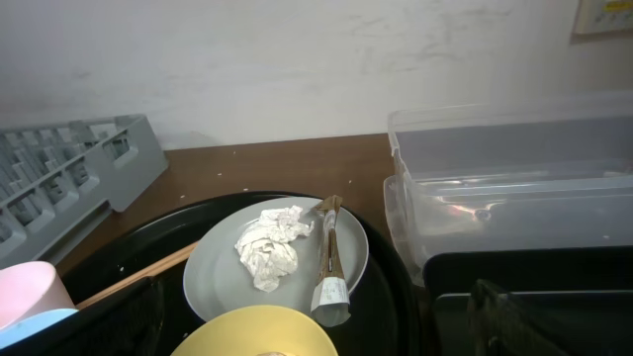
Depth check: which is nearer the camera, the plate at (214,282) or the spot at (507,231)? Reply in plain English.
Out of the plate at (214,282) and the spot at (507,231), closest to the camera is the spot at (507,231).
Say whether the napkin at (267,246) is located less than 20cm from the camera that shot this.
nope
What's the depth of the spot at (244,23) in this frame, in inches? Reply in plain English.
From the lens, the spot at (244,23) is about 22in away.
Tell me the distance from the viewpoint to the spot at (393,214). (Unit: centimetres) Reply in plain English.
The depth of the spot at (393,214) is 39cm.
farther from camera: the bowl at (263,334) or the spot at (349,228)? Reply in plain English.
Checking the bowl at (263,334) against the spot at (349,228), the farther from the camera turns out to be the spot at (349,228).
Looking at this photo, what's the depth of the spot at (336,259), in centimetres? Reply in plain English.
Seen from the camera, the spot at (336,259) lies at a depth of 27cm.
